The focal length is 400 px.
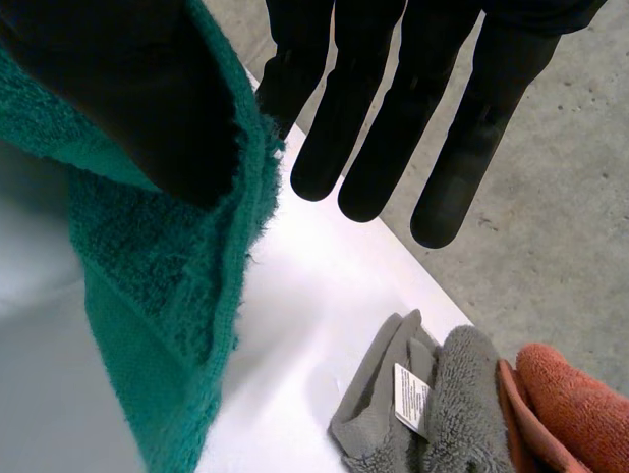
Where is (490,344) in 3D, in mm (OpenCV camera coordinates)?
(153, 94, 351)

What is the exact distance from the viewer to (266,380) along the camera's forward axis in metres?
0.216

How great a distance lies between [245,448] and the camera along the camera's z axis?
180 mm

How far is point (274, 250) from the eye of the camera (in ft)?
1.057

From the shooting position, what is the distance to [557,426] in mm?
242

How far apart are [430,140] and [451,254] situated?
163 mm

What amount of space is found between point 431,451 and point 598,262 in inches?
17.10

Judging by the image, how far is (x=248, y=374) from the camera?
21.2cm

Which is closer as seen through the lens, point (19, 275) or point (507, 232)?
point (19, 275)

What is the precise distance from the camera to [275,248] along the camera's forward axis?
32.6cm

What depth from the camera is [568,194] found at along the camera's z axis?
1.663ft

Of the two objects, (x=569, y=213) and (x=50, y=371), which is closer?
(x=50, y=371)

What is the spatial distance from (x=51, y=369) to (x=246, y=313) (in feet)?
0.378

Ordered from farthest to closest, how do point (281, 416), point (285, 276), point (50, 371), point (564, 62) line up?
point (564, 62) > point (285, 276) > point (281, 416) > point (50, 371)

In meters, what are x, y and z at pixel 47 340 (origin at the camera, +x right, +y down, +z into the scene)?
(-0.102, 0.040, 0.151)

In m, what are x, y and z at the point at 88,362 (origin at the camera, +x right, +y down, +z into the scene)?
(-0.089, 0.049, 0.156)

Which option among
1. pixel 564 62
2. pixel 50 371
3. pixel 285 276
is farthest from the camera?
pixel 564 62

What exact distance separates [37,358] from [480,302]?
55.0 centimetres

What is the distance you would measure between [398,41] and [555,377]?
45.0 centimetres

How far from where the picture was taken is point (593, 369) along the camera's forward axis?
54.3 centimetres

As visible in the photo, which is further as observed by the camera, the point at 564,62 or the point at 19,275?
the point at 564,62

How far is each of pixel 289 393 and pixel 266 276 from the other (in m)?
0.093

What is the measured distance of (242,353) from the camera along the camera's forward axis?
0.723 feet
